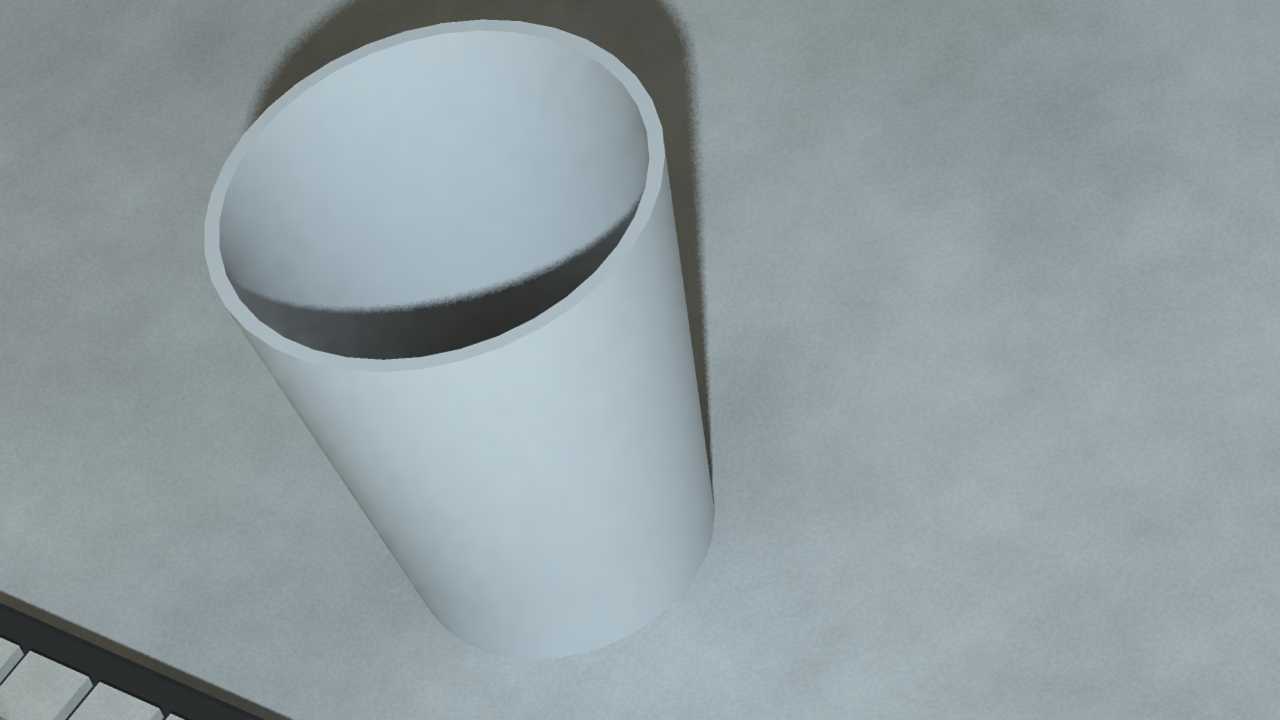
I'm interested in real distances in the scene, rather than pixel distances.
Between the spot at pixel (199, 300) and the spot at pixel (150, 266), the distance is two centimetres.
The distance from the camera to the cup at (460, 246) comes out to ninety-eight centimetres.
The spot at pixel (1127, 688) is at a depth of ninety-three centimetres.
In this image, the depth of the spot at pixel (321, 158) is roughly ninety-five centimetres.
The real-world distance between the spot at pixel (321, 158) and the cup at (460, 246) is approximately four centimetres.
